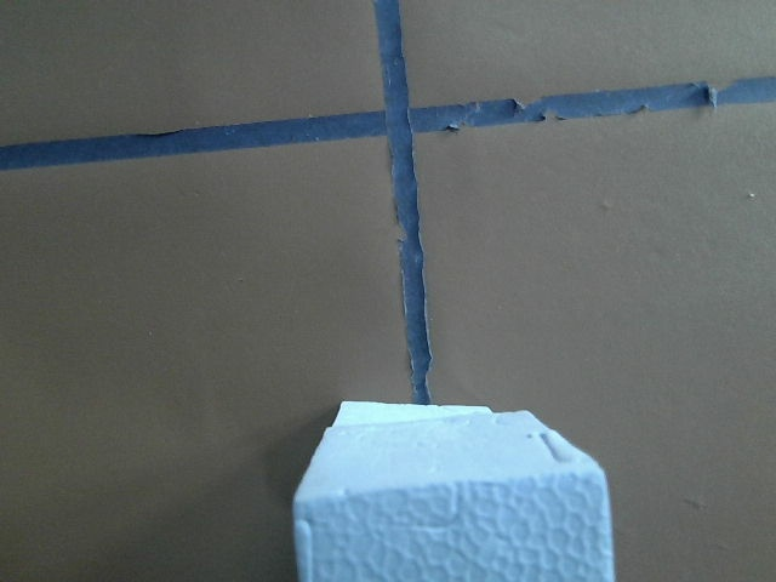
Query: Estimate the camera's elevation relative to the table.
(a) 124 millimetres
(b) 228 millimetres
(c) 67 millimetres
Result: (b)
